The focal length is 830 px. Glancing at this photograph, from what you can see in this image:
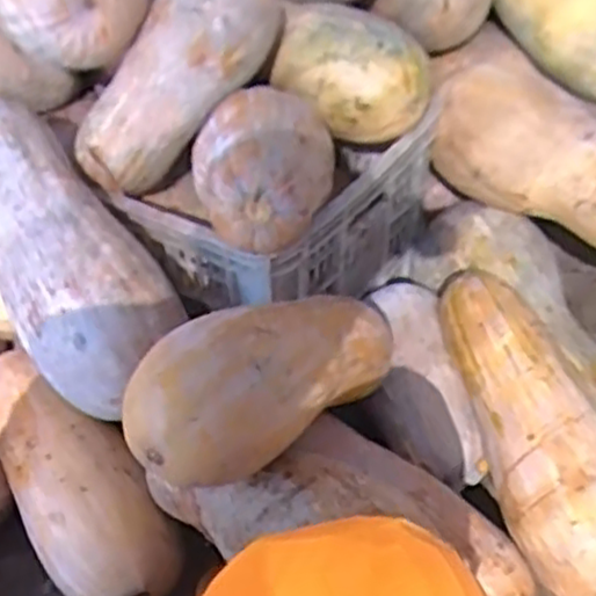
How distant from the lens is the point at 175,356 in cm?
64.3

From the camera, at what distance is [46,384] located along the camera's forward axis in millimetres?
793

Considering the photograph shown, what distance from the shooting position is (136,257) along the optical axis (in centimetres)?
78.5

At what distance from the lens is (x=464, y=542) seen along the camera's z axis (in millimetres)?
752

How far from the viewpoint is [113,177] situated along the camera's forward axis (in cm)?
86.7

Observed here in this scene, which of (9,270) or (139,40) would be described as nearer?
(9,270)

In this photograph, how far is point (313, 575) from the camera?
36.6 cm

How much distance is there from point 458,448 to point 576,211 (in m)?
0.287

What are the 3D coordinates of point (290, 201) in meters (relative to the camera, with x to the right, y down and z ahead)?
(-0.007, -0.080, 0.700)

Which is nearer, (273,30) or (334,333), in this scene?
(334,333)

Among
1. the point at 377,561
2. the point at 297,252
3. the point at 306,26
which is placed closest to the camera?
the point at 377,561

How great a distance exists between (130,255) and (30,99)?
0.963 ft

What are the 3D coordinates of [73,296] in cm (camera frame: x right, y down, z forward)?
(-20.4, -0.2, 74.7)

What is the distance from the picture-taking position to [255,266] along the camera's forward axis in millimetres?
829

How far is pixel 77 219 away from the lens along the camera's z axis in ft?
2.548

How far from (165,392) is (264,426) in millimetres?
89

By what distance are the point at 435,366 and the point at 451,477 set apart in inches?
4.48

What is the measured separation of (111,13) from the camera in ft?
2.664

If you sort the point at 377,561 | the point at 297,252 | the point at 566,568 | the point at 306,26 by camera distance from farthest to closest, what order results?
1. the point at 306,26
2. the point at 297,252
3. the point at 566,568
4. the point at 377,561

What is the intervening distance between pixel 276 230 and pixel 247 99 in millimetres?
186

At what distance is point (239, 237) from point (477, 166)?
373mm

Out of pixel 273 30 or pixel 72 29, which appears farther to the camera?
pixel 273 30

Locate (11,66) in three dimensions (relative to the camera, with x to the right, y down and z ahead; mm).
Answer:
(-303, -244, 877)
